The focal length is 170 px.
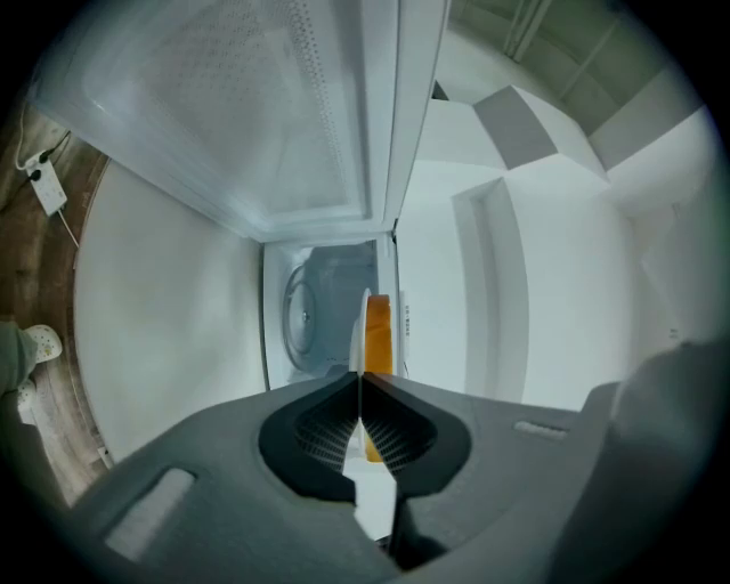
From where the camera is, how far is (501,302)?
0.578 meters

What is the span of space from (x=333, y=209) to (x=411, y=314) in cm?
49.2

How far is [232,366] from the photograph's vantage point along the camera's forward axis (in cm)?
22.2

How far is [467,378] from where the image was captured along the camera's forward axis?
58.2 centimetres

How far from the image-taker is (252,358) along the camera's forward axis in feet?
0.885

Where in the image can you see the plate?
[355, 331]

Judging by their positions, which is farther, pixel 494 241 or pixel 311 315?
pixel 494 241

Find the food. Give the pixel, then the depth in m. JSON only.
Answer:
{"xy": [376, 325], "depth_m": 0.128}

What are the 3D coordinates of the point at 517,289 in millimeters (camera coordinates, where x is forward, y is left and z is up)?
(488, -542, 4)

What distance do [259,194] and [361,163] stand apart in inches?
4.73

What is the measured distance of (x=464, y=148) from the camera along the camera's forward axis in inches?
17.73

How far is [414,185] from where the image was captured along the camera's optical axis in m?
0.570

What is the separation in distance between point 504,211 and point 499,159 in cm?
20.1

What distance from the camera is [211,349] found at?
18.8 centimetres

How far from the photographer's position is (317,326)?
519mm

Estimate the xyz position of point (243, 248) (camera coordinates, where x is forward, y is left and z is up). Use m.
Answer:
(0.255, 0.204, 0.072)

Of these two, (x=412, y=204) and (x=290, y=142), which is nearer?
(x=290, y=142)

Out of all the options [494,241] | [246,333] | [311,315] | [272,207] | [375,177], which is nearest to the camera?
[375,177]

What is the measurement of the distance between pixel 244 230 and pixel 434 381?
73.1cm
